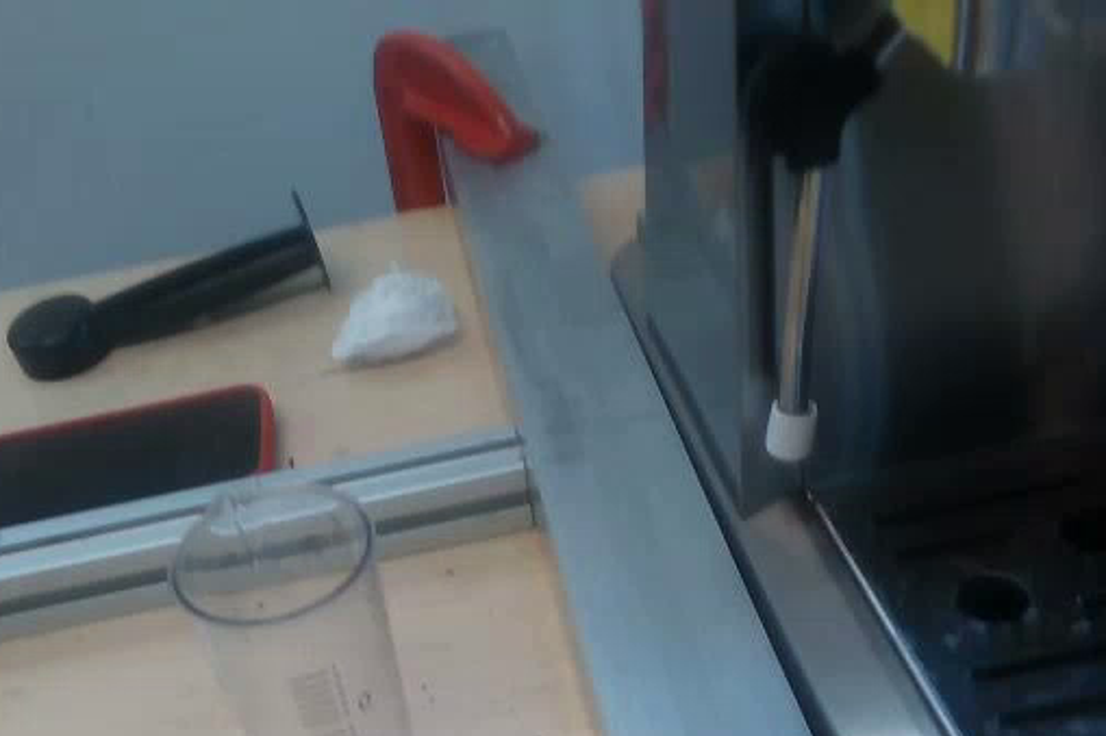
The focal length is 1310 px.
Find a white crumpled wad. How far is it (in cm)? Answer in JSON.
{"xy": [394, 320], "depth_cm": 59.3}
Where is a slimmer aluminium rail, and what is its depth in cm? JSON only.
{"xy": [114, 554], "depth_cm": 48.4}
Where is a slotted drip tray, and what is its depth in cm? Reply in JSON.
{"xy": [1007, 632], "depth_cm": 34.6}
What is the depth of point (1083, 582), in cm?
35.5
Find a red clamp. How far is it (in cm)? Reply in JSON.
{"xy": [442, 109], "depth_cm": 65.4}
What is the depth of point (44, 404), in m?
0.63
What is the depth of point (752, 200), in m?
0.34
